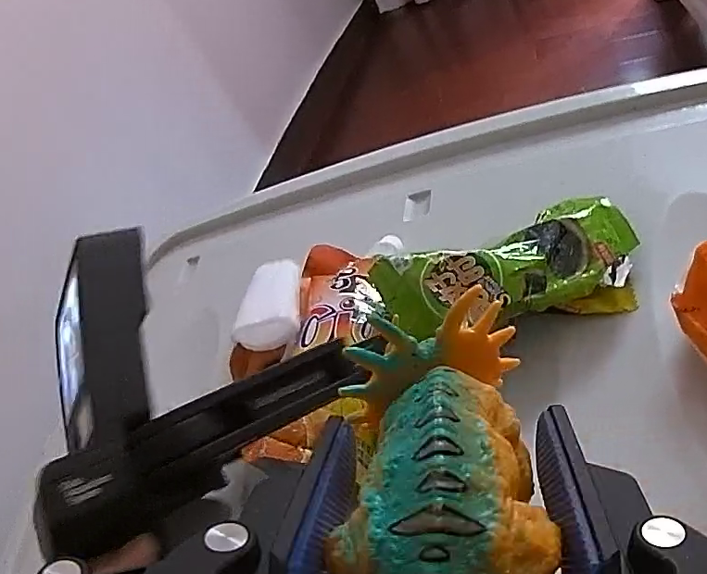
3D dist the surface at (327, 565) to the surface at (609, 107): 37.7 cm
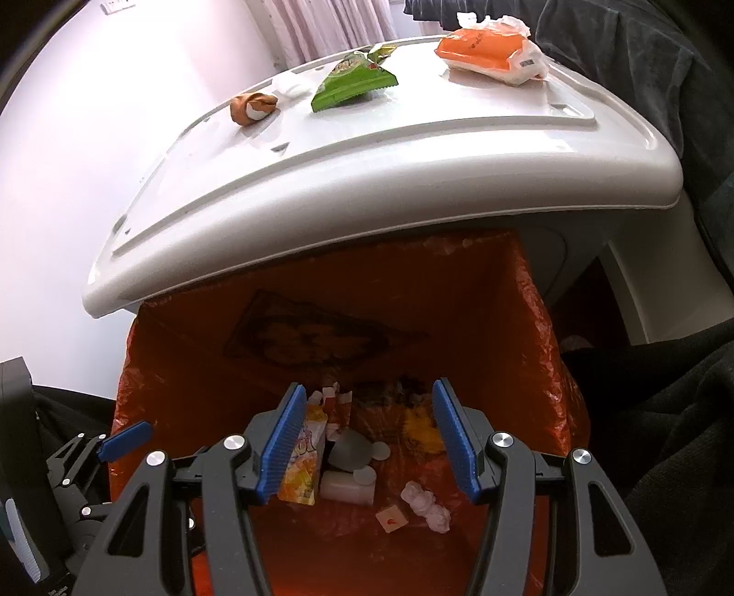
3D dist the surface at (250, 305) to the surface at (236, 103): 24.6 cm
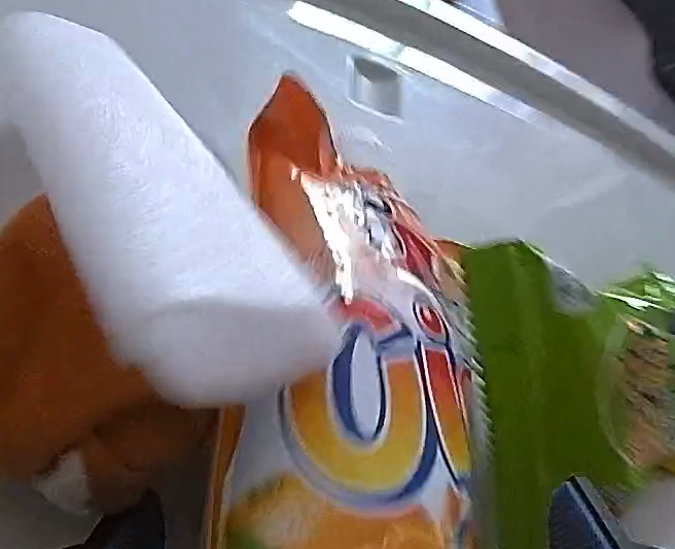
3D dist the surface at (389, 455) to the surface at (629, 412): 6.4 cm
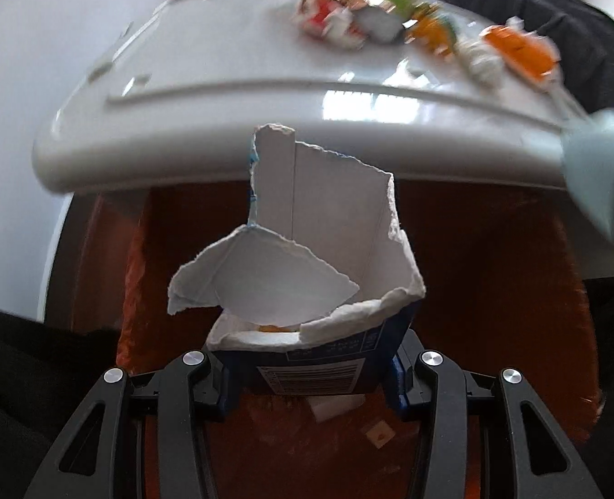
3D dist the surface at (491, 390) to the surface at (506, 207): 21.0 cm
